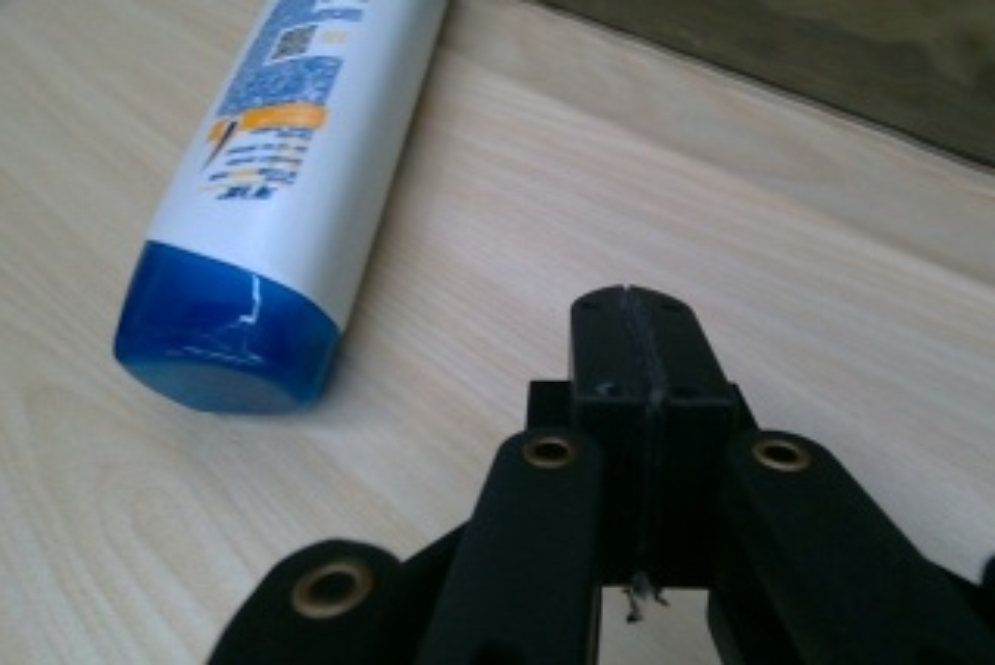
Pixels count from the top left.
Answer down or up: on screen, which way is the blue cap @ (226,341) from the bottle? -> down
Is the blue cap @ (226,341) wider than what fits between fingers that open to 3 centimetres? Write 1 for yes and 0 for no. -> 1
